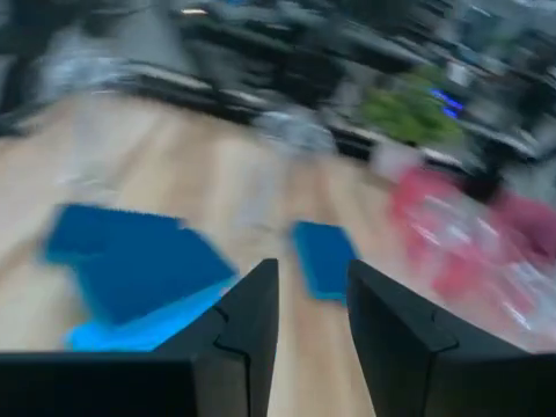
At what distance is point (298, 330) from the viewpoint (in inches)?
12.77

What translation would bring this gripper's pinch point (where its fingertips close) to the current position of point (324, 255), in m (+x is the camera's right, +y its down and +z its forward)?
(0.039, 0.031, 0.292)

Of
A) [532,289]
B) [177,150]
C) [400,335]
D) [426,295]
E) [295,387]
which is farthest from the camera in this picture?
[177,150]

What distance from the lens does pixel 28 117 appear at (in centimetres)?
50.0

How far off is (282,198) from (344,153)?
0.802 feet

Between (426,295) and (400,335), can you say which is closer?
(400,335)

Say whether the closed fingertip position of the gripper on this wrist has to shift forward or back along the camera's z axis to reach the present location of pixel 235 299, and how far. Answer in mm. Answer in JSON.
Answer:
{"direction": "back", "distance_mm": 31}

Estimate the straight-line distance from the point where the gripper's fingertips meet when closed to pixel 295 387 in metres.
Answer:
0.197

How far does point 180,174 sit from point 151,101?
0.252 m

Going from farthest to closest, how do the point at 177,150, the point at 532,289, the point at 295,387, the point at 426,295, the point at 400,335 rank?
the point at 177,150
the point at 426,295
the point at 295,387
the point at 532,289
the point at 400,335

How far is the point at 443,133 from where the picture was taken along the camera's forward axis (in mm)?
575

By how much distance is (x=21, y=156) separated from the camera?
1.440 ft

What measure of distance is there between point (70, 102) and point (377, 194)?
489 millimetres

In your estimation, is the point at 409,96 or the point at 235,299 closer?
the point at 235,299

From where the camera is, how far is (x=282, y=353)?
296 millimetres

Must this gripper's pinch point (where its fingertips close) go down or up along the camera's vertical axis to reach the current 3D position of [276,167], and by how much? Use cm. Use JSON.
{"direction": "up", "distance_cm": 8.0}

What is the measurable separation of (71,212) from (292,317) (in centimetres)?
22.7

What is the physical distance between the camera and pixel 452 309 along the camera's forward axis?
39.0cm

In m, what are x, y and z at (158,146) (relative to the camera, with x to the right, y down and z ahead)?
(-0.168, -0.087, 0.525)

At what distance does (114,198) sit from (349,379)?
0.290m

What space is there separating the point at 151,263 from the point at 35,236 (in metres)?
0.118

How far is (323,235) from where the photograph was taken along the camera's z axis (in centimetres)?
43.1

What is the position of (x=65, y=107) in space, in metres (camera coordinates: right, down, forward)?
(-0.316, -0.150, 0.554)

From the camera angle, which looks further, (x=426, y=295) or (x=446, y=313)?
(x=426, y=295)

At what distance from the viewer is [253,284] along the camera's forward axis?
3.40 inches

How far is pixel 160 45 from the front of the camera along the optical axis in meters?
0.630

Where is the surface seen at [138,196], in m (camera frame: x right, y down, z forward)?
(-0.153, -0.013, 0.410)
